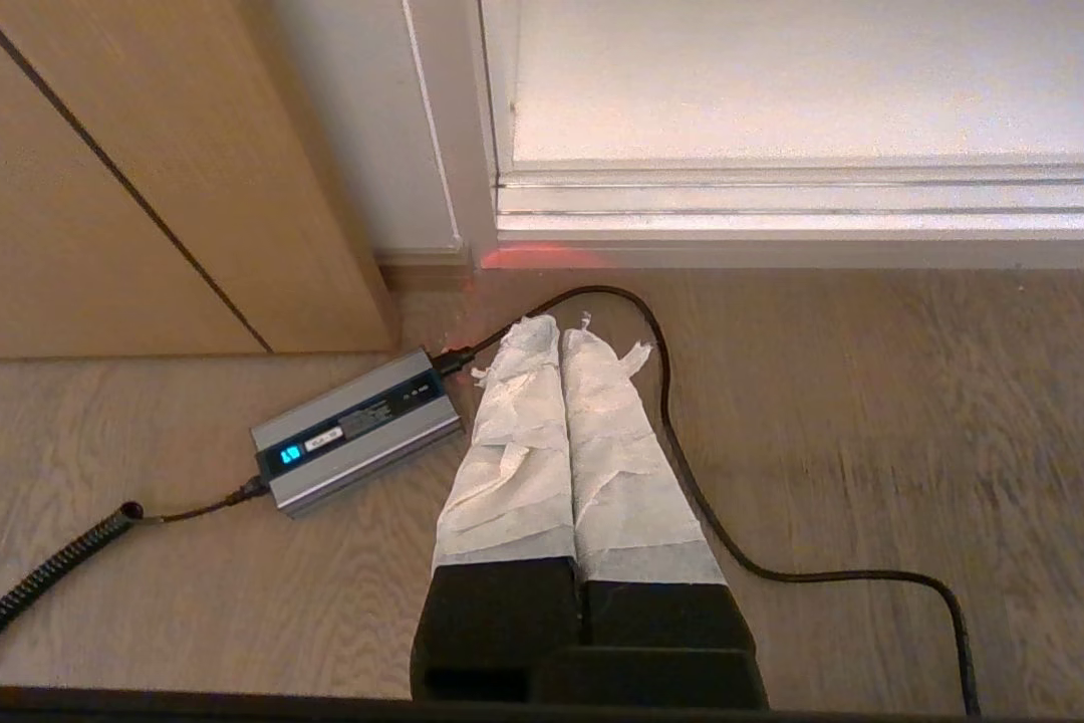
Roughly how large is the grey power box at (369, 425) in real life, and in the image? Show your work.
Physical size ~ 21.0 cm
Opposite edges: (263, 477), (444, 390)
Size in the image = sqrt((444 - 263)**2 + (477 - 390)**2) = 201 px
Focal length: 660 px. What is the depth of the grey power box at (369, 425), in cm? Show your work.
Distance = focal length * physical size / size in the image = 660 * 21.0 / 201 = 69.0 cm
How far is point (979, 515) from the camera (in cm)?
66.5
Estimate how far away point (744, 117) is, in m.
0.805
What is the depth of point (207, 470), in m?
0.752
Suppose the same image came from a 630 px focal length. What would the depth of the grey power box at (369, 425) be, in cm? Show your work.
Distance = focal length * physical size / size in the image = 630 * 21.0 / 201 = 65.8 cm
